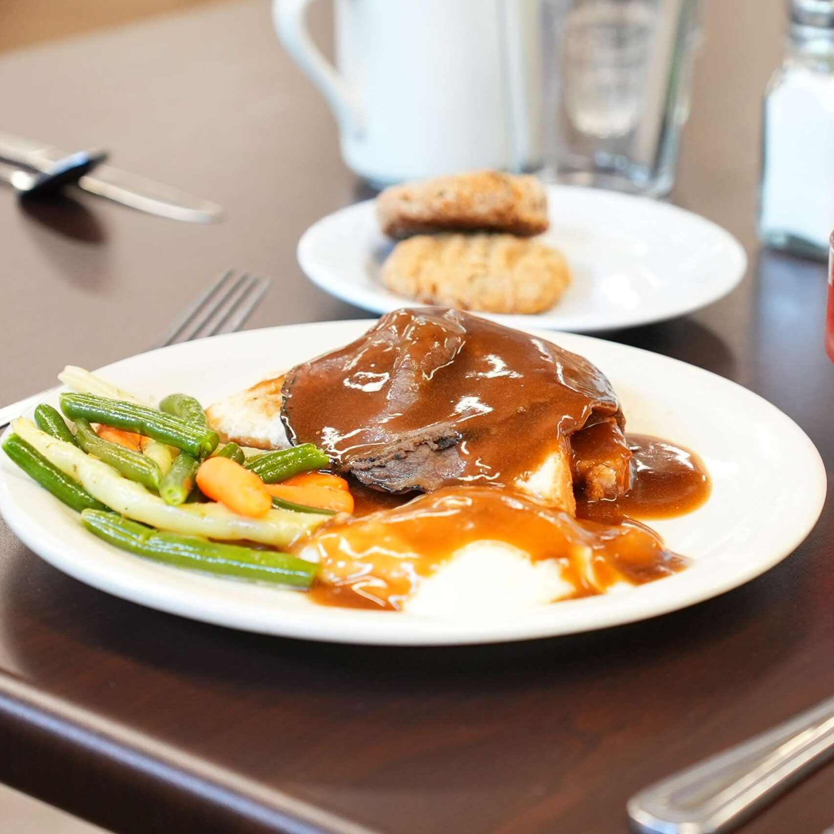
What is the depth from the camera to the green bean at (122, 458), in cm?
77.1
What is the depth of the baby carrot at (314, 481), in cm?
77.9
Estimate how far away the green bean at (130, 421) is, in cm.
78.4
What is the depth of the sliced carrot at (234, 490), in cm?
75.3
